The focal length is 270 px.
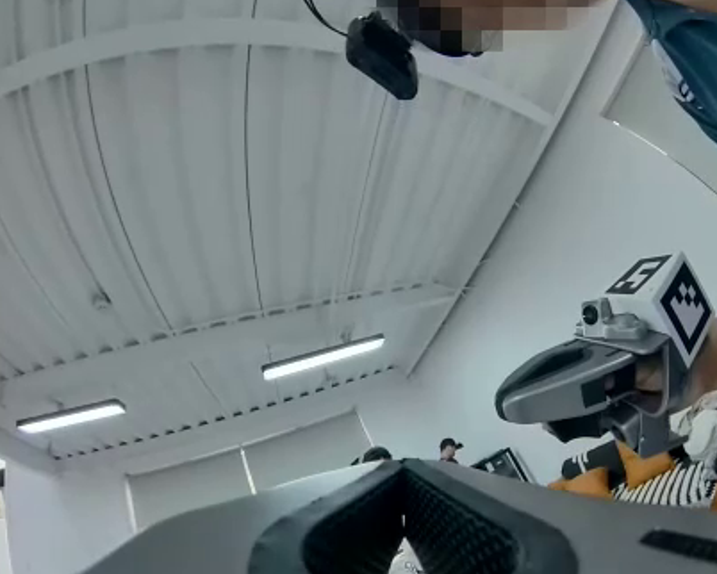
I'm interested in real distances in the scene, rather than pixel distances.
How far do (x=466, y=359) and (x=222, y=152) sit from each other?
2973 mm

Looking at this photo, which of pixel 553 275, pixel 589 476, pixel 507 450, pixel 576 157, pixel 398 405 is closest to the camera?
pixel 589 476

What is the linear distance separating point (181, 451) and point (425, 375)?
11.223ft

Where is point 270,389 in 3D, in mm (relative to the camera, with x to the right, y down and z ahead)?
(-1062, 1177, 2990)

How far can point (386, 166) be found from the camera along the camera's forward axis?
1.664 metres

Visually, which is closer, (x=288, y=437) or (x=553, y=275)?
(x=553, y=275)

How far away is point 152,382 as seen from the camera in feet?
6.849

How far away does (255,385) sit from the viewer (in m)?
2.826

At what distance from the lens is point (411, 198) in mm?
1912

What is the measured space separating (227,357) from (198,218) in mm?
1366

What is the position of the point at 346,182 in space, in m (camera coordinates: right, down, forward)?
(-0.078, -0.643, 1.645)

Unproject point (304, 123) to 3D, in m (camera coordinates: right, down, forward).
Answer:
(-0.289, -0.834, 1.309)

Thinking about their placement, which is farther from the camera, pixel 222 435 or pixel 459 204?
pixel 222 435

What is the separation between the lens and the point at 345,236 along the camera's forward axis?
6.329 ft

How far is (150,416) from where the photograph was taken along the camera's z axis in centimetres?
238.5

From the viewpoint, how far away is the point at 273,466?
2.931m

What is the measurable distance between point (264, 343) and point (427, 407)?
2.756m

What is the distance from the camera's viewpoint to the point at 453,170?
6.098 feet

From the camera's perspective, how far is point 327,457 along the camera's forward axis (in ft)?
10.168

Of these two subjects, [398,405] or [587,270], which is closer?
[587,270]

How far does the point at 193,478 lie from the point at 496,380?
385.4 cm

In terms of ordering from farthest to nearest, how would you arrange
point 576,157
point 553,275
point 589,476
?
point 553,275 > point 576,157 > point 589,476

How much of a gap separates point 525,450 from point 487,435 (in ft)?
1.736
